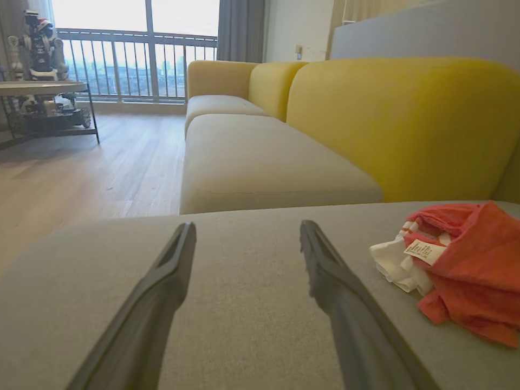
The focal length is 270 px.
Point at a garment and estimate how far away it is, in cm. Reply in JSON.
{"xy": [484, 271], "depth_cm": 25.0}
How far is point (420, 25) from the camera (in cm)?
103.9
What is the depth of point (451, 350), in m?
0.248
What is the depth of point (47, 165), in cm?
167.0
